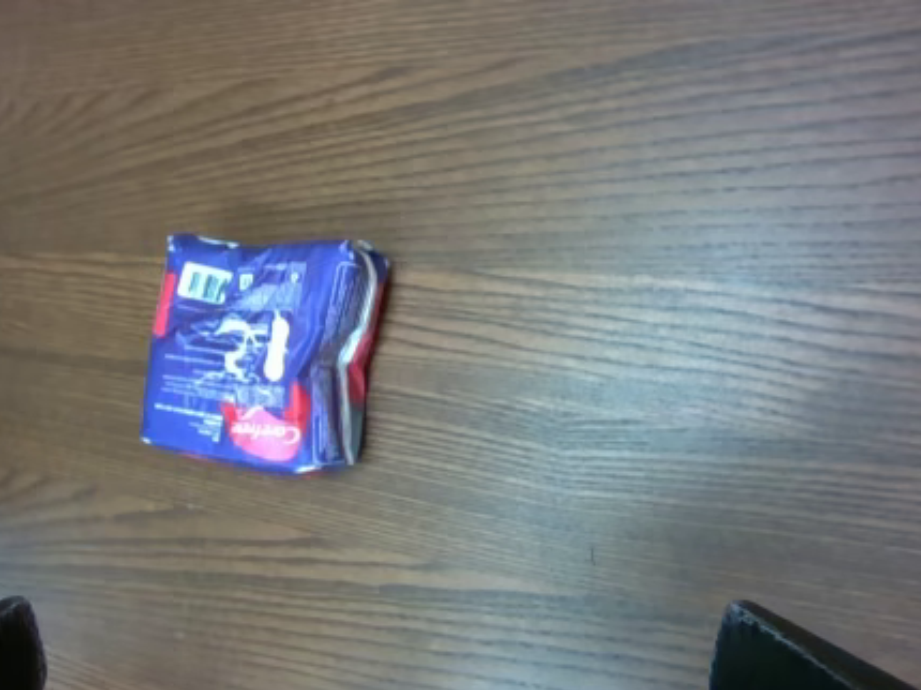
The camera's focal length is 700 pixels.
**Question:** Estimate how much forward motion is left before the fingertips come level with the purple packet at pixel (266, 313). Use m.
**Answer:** The purple packet at pixel (266, 313) lies ahead of the gripper tips, along the gripper axis, by 0.280 metres.

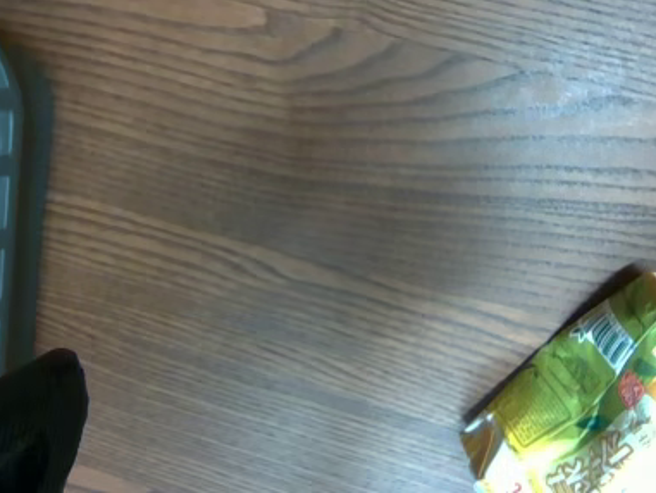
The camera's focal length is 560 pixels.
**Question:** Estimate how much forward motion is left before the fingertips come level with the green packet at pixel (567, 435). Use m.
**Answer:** The green packet at pixel (567, 435) lies ahead of the gripper tips, along the gripper axis, by 0.110 metres.

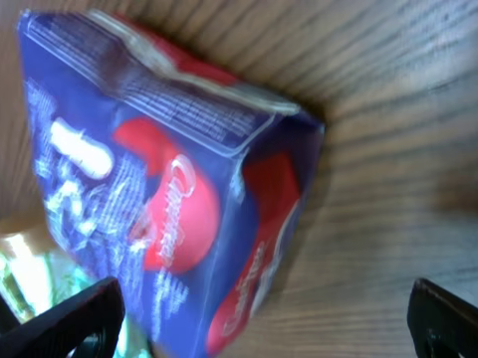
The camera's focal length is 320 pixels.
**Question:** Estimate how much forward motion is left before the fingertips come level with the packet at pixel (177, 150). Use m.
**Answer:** The packet at pixel (177, 150) lies ahead of the gripper tips, along the gripper axis, by 0.023 metres.

